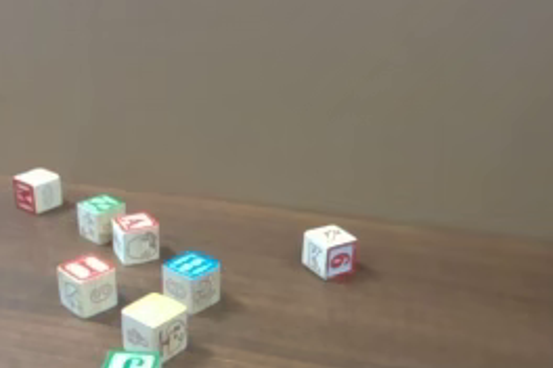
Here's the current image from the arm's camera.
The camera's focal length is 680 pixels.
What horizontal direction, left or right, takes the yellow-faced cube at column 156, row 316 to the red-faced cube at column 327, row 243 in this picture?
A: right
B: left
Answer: A
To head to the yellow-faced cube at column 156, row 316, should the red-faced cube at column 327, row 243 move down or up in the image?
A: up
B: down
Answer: B
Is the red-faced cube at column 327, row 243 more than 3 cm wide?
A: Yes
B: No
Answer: A
